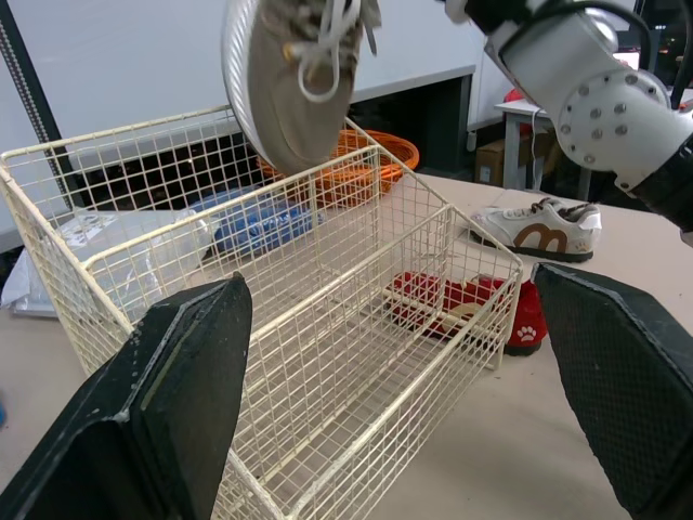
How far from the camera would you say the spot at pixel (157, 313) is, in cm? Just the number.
7.2
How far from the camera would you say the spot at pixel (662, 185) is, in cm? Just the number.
23.1
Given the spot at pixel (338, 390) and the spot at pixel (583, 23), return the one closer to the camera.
spot at pixel (583, 23)
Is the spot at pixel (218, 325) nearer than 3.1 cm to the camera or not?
no
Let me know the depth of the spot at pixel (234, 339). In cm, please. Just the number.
8.6
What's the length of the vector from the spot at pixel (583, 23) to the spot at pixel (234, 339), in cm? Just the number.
24.7
